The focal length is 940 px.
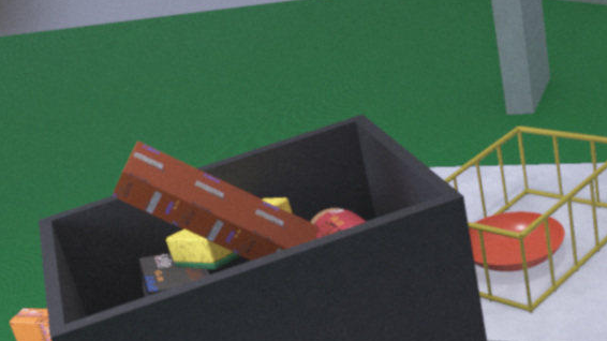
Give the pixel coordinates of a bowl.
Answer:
[508,248]

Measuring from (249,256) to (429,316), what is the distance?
183 mm

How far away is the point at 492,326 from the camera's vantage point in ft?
3.40

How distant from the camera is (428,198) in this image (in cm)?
90.2

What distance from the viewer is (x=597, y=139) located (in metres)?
1.17

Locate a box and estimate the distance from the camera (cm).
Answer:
(208, 206), 90.0 cm

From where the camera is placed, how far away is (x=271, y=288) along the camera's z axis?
2.697 ft

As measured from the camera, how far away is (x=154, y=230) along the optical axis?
1.04 metres

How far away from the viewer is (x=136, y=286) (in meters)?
1.05

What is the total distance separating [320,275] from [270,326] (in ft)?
0.21

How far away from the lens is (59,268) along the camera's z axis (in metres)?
0.92

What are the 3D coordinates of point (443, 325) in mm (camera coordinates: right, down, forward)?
(131, 145, 889)

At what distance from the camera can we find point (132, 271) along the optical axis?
1.05 metres

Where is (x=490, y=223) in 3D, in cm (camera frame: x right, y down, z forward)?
(23.4, 6.7, 119.7)
